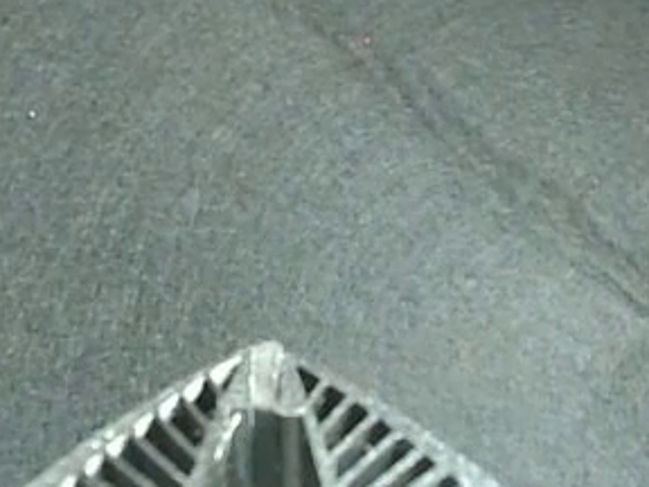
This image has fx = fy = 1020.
Question: Say the depth of the point at (x=512, y=158).
Answer: approx. 22.5cm

Question: What's the z-distance of the point at (x=381, y=476) from the camera?
Answer: approx. 10.7cm

Question: Where along the depth axis is the point at (x=221, y=197), counting from the camera?
Answer: approx. 20.9cm

Question: How far is the point at (x=75, y=273) from the point at (x=512, y=158)?
Answer: approx. 9.7cm

Question: Tell me the distance between the point at (x=86, y=213) and the point at (x=221, y=197).
Answer: approx. 2.7cm

Question: How far into the scene is the point at (x=424, y=213), counting from the camera?
Answer: approx. 21.4cm

